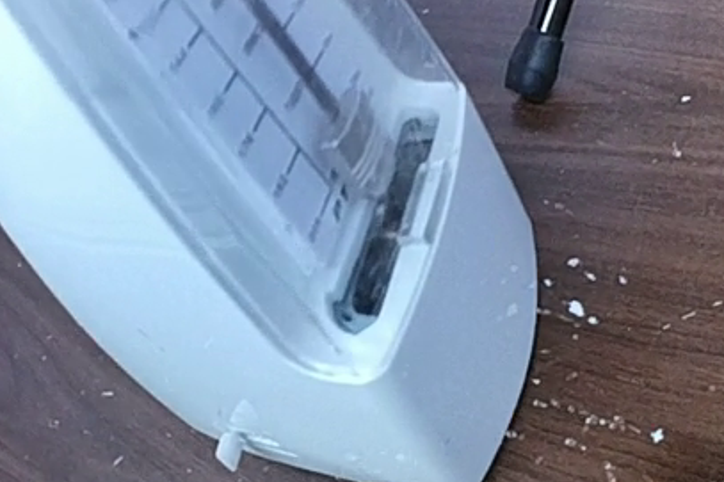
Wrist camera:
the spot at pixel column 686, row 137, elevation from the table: 0.0 centimeters.
